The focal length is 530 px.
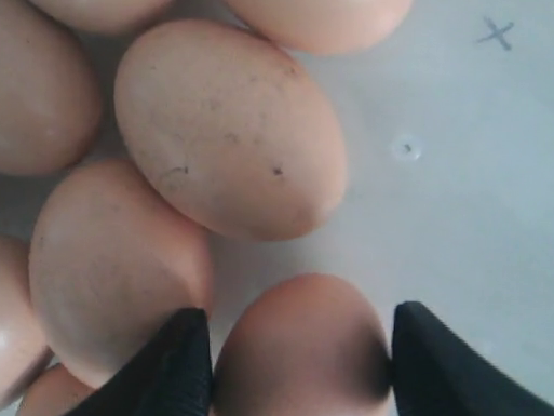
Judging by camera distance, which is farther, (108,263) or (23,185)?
(23,185)

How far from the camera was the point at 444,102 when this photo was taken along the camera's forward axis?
13.6cm

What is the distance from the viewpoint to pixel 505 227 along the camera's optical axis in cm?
13.8

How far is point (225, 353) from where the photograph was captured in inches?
4.69

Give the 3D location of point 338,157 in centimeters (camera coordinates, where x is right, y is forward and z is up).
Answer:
(1.3, 11.3, 1.1)

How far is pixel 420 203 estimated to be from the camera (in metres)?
0.142

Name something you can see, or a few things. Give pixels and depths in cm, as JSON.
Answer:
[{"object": "box floor", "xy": [511, 153], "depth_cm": 13.4}]

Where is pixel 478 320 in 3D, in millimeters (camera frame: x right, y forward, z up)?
(55, 145, -31)

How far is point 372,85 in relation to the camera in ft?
0.455

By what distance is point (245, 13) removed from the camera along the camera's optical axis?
0.350 feet

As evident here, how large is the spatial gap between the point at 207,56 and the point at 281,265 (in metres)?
0.069

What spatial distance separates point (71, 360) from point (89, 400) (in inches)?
1.69

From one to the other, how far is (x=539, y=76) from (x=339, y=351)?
3.27 inches

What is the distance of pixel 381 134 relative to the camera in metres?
0.141

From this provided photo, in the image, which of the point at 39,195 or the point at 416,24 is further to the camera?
the point at 39,195

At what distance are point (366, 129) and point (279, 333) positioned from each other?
0.060 meters

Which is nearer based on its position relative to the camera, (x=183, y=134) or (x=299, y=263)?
(x=183, y=134)

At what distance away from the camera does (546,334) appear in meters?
0.142
